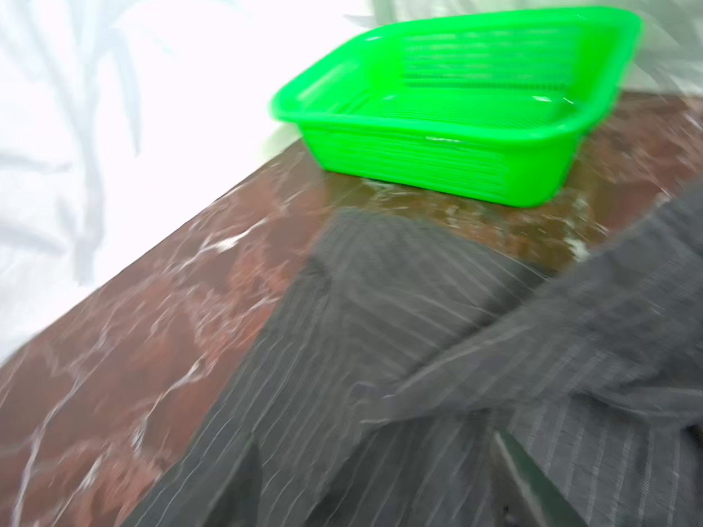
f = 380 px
**Question:** How far is point [197, 256] from where the picture was taken?
**Answer:** 0.466 m

**Question:** If you measured straight from point [0, 500] to point [315, 497] with a ruler, what would you get?
**Answer:** 0.268 m

**Question:** point [0, 500] further from lens than point [700, 519]
**Answer:** Yes

**Question:** Give me the range from the camera to point [91, 226].
**Answer:** 0.489 m

**Question:** Please estimate how far point [197, 256] lies from point [167, 36].
**Answer:** 0.262 m

**Question:** Identify whichever of point [614, 13] and point [315, 497] lies farther from the camera.
**Answer:** Point [614, 13]

**Question:** Point [614, 13] and point [91, 226]: distance?
**Answer:** 0.645 m

**Question:** Does point [167, 36] fall at a range of less than 0.4 m from the camera?
**Answer:** No

